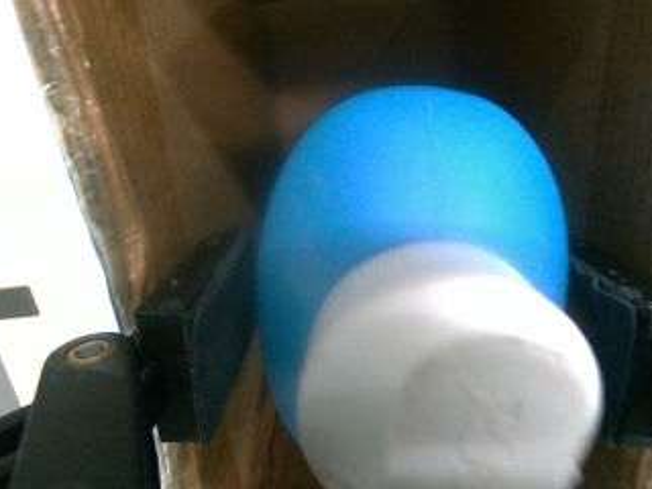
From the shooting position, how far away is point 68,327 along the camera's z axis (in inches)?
11.33

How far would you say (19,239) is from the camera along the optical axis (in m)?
0.272

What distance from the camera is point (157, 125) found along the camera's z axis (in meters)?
0.091

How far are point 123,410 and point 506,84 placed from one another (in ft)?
0.450

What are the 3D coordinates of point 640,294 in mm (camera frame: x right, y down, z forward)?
(48, 8, 64)

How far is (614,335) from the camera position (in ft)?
0.220

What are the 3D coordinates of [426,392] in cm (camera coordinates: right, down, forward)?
(1.1, 1.7, 4.9)

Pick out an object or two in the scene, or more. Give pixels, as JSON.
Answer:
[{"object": "white cap", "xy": [416, 251]}]

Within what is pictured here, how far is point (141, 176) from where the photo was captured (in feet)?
0.273

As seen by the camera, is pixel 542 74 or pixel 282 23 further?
pixel 282 23

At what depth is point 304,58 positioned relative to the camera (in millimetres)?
213

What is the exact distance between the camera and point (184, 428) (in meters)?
0.070

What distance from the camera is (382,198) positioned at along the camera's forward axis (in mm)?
68

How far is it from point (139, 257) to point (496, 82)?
0.441ft

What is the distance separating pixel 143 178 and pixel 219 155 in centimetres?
4.6

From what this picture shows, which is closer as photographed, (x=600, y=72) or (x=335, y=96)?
(x=600, y=72)

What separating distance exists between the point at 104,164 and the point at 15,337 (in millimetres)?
290

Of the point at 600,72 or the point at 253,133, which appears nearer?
the point at 600,72
